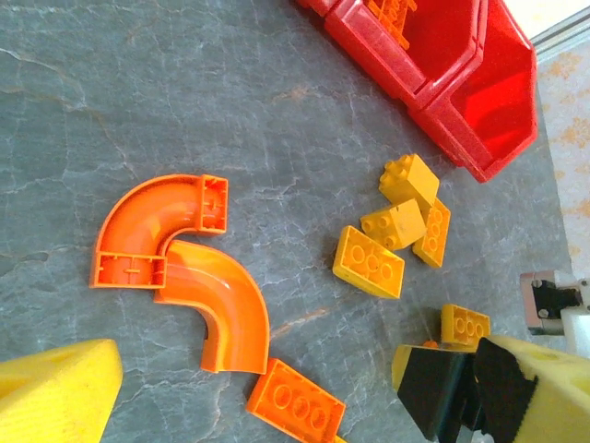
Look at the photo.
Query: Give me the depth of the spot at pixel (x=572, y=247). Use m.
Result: About 0.609 m
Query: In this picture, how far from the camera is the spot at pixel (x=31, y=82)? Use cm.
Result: About 17.7 cm
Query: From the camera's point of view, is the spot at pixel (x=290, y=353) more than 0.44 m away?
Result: Nope
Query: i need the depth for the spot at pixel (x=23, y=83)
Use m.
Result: About 0.175 m
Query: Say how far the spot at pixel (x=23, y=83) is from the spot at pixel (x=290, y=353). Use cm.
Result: About 20.9 cm
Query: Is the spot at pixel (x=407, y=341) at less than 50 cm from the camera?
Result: Yep
